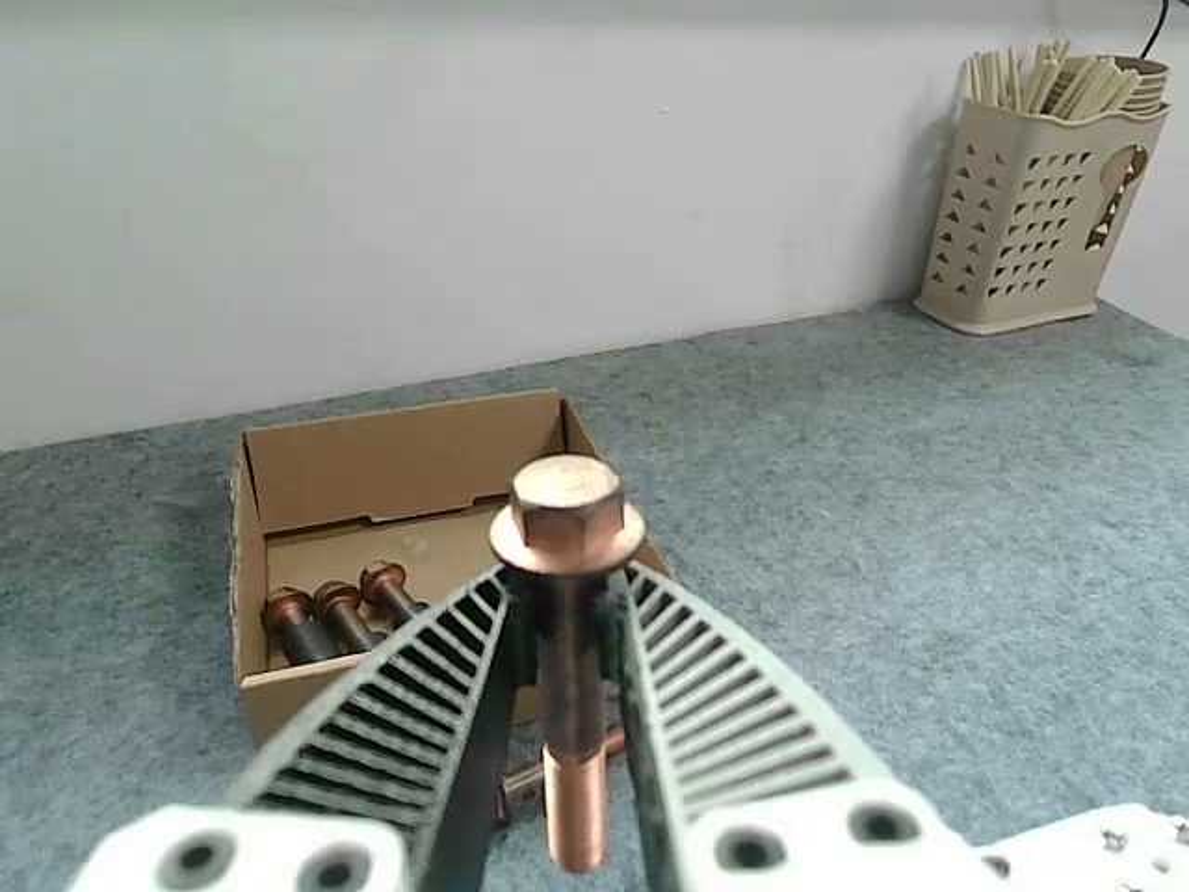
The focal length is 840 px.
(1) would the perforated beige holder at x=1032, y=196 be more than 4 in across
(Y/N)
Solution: Y
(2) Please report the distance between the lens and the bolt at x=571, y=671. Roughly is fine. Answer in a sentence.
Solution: I'd estimate 5 in.
